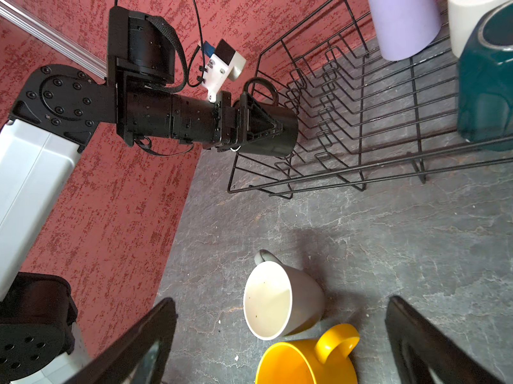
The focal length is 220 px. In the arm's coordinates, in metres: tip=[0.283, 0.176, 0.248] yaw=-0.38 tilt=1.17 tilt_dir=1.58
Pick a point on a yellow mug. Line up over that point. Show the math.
Yellow mug: at (297, 365)
Where the gripper would land: (415, 320)
Error right in the picture: about -0.139 m
Error up in the picture: about -0.045 m
Picture right, in the arm's axes = (cos(yaw), sin(yaw)) = (cos(-0.38), sin(-0.38)) = (0.929, -0.371)
Picture up, in the arm's axes = (-sin(yaw), cos(yaw)) = (0.371, 0.929)
Move = error right * picture right + error up * picture up = -0.139 * (0.929, -0.371) + (-0.045) * (0.371, 0.929) = (-0.146, 0.010) m
Target = tip + move = (0.283, 0.176) + (-0.146, 0.010) = (0.137, 0.186) m
Distance to move = sqrt((-0.146)^2 + 0.010^2) = 0.146 m
Lined up before the move (within 0.02 m)? 0.146 >= 0.02, so no
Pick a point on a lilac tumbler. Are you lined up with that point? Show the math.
Lilac tumbler: at (406, 20)
Where the gripper would land: (415, 320)
Error right in the picture: about 0.114 m (measured in the arm's xy plane; from this camera angle, the point appears left of the landing spot)
Error up in the picture: about 0.342 m
Picture right, in the arm's axes = (cos(yaw), sin(yaw)) = (cos(-0.38), sin(-0.38)) = (0.929, -0.371)
Picture up, in the arm's axes = (-sin(yaw), cos(yaw)) = (0.371, 0.929)
Move = error right * picture right + error up * picture up = 0.114 * (0.929, -0.371) + 0.342 * (0.371, 0.929) = (0.233, 0.275) m
Target = tip + move = (0.283, 0.176) + (0.233, 0.275) = (0.516, 0.451) m
Distance to move = sqrt(0.233^2 + 0.275^2) = 0.360 m
Lined up (within 0.02 m)? 0.360 >= 0.02, so no
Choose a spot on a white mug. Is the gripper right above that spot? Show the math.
White mug: at (282, 296)
Where the gripper would land: (415, 320)
Error right in the picture: about -0.159 m
Error up in the picture: about 0.031 m
Picture right, in the arm's axes = (cos(yaw), sin(yaw)) = (cos(-0.38), sin(-0.38)) = (0.929, -0.371)
Picture up, in the arm's axes = (-sin(yaw), cos(yaw)) = (0.371, 0.929)
Move = error right * picture right + error up * picture up = -0.159 * (0.929, -0.371) + 0.031 * (0.371, 0.929) = (-0.136, 0.088) m
Target = tip + move = (0.283, 0.176) + (-0.136, 0.088) = (0.147, 0.264) m
Distance to move = sqrt((-0.136)^2 + 0.088^2) = 0.162 m
Lined up (within 0.02 m)? 0.162 >= 0.02, so no
